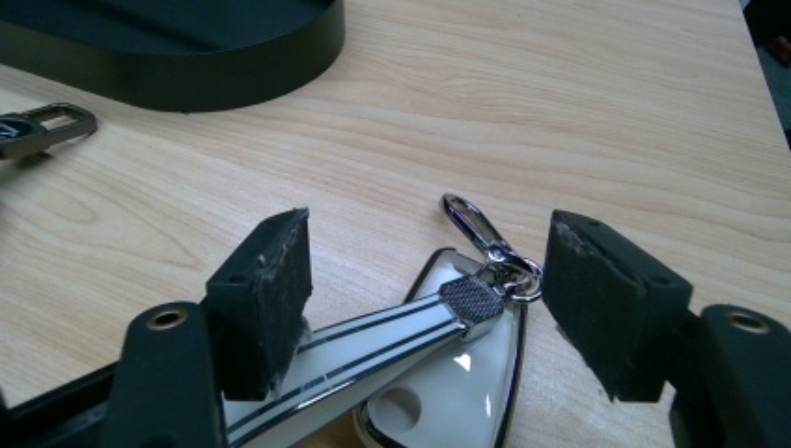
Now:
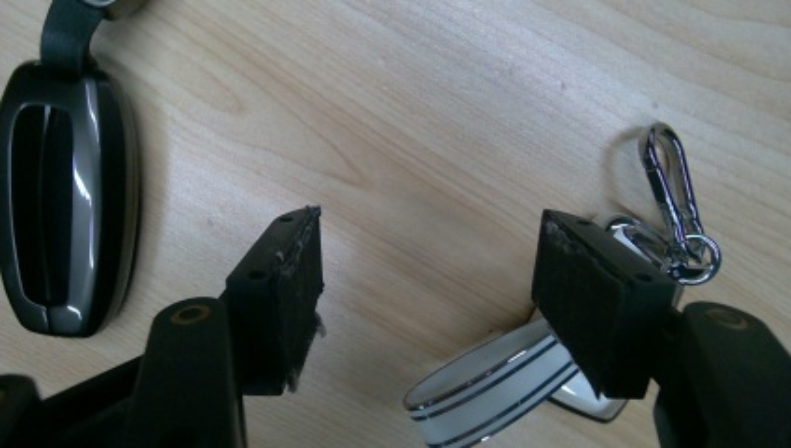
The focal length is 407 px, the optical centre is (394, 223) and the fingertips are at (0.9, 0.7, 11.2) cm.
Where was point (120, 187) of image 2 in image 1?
out of view
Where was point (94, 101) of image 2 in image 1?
out of view
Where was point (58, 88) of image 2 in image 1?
out of view
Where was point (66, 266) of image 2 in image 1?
out of view
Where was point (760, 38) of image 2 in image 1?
[509, 151]
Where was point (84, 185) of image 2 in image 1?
out of view
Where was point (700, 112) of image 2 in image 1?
[484, 191]
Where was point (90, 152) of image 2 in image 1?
out of view
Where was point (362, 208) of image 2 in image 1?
[191, 285]
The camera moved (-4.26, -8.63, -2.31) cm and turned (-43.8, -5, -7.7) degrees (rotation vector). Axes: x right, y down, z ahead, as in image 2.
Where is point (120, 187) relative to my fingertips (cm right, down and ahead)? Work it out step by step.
Same point in image 1: out of view, so can't triangulate
Depth ~ 13.0 cm
Right of the camera ~ -8.9 cm
Down from the camera ~ -1.2 cm
Offset = (right, down, depth) - fingertips = (-8.9, -1.2, 13.0) - (0.9, 0.7, 11.2) = (-9.8, -1.9, 1.8) cm
Would the fingertips close on that exact spot? no
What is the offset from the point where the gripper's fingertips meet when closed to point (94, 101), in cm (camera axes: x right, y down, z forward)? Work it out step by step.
Same point in image 1: out of view, so can't triangulate
Depth ~ 12.2 cm
Right of the camera = (x - centre x) * depth / focal length = (94 - 394) * 12.2 / 407 = -9.0 cm
Down from the camera = (y - centre y) * depth / focal length = (101 - 223) * 12.2 / 407 = -3.7 cm
Offset = (right, down, depth) - fingertips = (-9.0, -3.7, 12.2) - (0.9, 0.7, 11.2) = (-9.9, -4.4, 1.0) cm
Would the fingertips close on that exact spot? no
